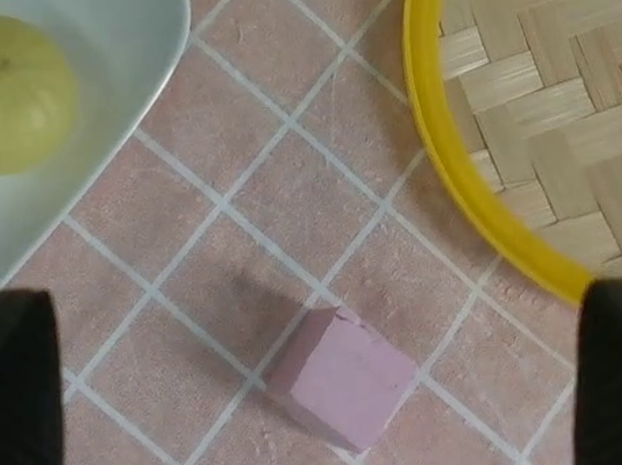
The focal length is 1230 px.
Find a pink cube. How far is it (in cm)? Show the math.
Location: (343, 373)
Endpoints: (289, 344), (395, 411)
Span in pixels = √((395 − 289)² + (411 − 344)²) = 125 px
Physical span ≈ 4.3 cm
Depth = focal length × physical span ÷ span in pixels = 1230 × 4.3 ÷ 125 = 42.3 cm
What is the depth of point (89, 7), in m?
0.45
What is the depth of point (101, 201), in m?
0.45
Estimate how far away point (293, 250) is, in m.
0.46
